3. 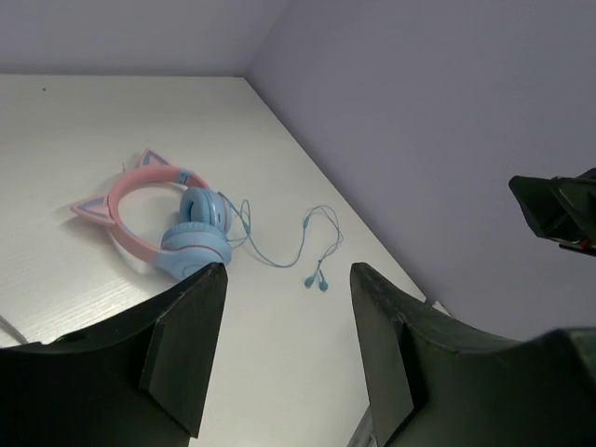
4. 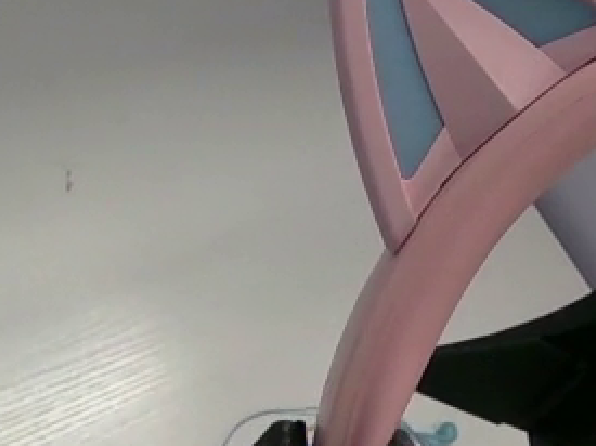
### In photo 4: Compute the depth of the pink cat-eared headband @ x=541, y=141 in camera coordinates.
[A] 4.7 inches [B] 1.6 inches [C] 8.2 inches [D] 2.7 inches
[A]

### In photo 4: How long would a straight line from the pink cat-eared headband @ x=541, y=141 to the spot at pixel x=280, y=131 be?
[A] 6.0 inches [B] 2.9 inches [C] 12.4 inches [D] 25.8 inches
[D]

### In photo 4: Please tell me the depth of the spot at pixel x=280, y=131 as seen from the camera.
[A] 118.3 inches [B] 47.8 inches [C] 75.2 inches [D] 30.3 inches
[D]

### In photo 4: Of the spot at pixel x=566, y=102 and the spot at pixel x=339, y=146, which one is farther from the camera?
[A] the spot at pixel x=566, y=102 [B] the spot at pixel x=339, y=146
[B]

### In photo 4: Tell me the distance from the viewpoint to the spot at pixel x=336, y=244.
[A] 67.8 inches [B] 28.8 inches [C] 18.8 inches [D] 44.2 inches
[B]

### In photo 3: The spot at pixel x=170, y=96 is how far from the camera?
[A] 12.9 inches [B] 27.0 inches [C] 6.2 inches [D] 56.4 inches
[B]

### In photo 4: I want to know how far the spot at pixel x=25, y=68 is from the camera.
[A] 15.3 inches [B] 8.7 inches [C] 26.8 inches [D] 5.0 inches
[C]

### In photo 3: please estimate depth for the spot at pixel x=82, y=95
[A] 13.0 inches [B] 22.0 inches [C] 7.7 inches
[B]

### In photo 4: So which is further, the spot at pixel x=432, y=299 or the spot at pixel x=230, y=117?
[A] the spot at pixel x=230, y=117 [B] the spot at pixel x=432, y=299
[A]

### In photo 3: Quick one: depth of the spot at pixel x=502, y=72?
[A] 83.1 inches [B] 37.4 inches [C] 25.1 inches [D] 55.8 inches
[C]

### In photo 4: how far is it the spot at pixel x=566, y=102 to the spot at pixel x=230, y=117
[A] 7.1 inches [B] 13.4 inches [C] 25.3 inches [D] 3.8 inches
[C]

